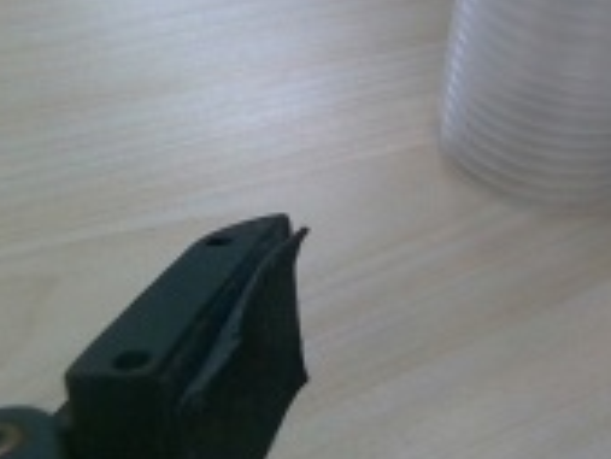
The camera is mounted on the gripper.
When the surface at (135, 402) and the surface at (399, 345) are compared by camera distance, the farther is the surface at (399, 345).
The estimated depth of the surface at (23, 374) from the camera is 188 mm.
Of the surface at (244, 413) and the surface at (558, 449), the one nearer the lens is the surface at (244, 413).
